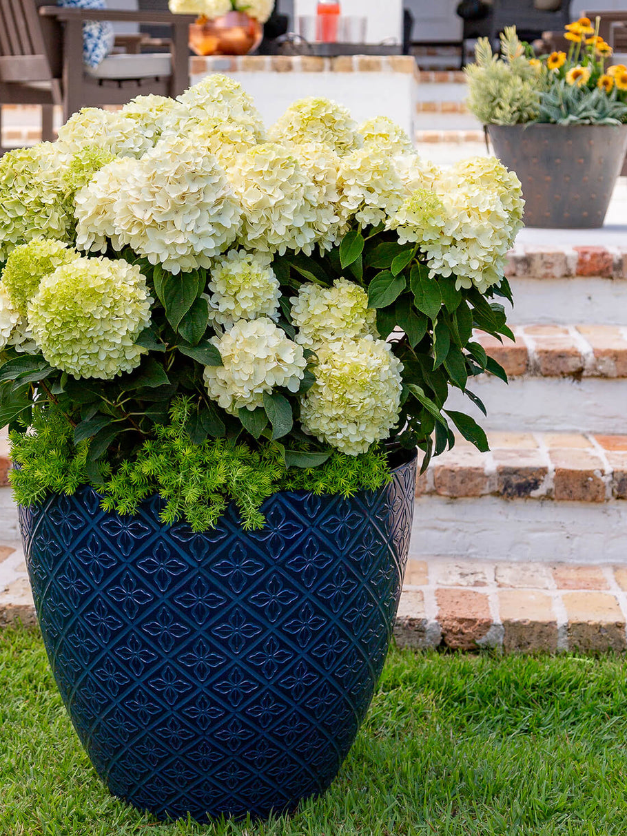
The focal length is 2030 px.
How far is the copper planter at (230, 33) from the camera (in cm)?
1043.7
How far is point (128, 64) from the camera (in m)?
7.730
